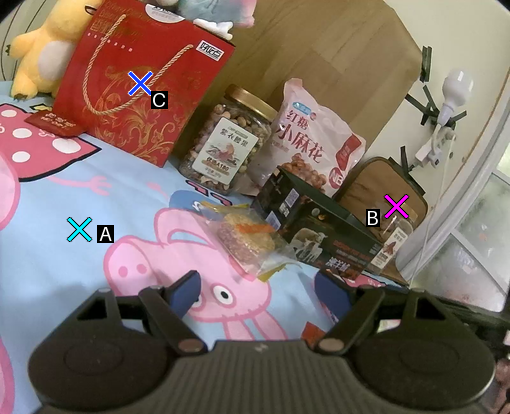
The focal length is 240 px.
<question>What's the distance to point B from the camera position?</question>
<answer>About 436 millimetres</answer>
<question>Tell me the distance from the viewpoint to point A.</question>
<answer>About 139 millimetres</answer>
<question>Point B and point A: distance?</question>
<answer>About 513 millimetres</answer>
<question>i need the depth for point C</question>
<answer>About 232 millimetres</answer>
